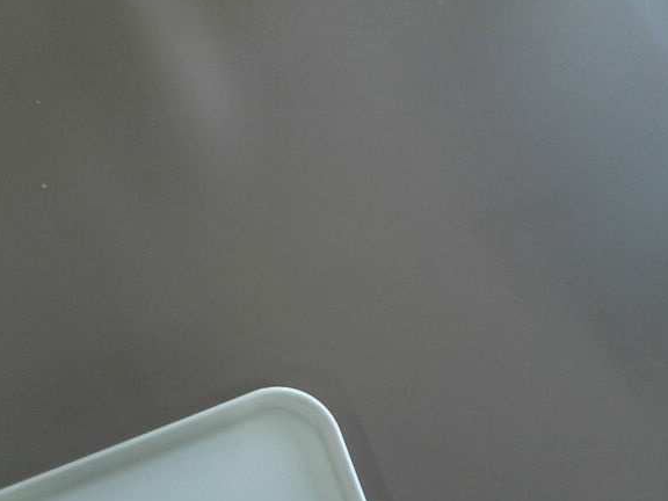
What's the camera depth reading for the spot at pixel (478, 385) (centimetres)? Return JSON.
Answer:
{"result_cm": 29.4}
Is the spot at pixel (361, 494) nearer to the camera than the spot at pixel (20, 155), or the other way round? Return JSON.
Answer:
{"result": "spot at pixel (361, 494)"}
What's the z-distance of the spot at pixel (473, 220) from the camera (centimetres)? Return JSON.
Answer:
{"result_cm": 32.5}
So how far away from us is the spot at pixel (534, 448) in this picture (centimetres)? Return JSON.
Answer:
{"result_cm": 28.5}
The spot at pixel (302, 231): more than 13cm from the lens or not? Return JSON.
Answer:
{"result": true}
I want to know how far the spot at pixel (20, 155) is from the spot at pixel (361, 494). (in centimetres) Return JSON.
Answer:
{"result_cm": 27.1}
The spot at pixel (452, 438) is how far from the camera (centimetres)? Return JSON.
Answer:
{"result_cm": 28.5}
